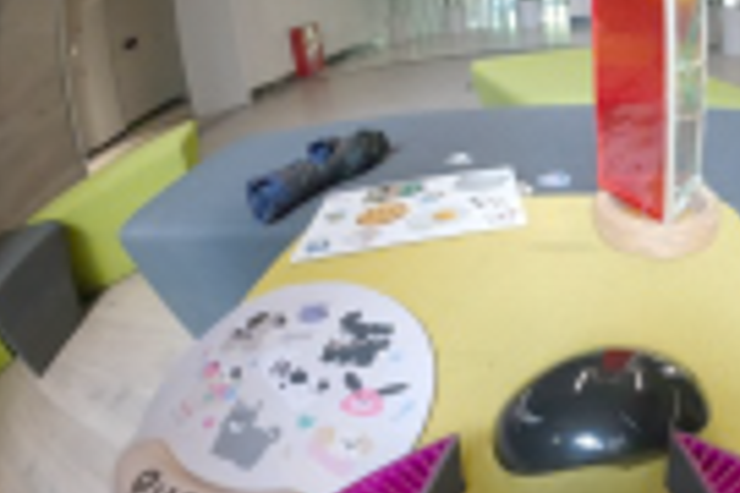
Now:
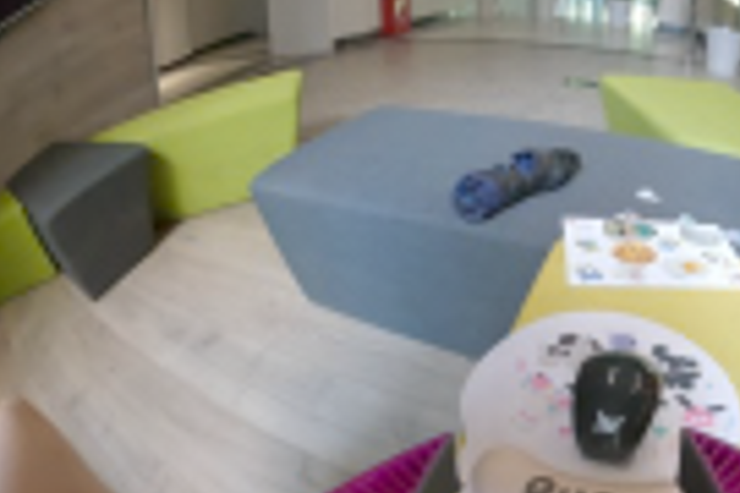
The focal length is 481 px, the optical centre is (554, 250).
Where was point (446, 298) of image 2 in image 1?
hidden
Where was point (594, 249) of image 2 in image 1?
[339, 219]
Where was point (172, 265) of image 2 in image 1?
[96, 331]
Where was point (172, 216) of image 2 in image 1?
[96, 286]
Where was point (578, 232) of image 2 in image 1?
[333, 206]
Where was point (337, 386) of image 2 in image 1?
hidden
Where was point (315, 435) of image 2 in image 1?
hidden
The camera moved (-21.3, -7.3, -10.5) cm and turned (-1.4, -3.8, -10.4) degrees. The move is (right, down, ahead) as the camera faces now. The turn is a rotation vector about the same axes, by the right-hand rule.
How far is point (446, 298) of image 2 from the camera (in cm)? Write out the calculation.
Match in image 1: hidden, so can't triangulate
Estimated depth ~ 81.1 cm
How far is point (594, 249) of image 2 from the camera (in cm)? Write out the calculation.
Match in image 1: (339, 219)
Lens distortion: too large to triangulate
Estimated depth ~ 54.4 cm
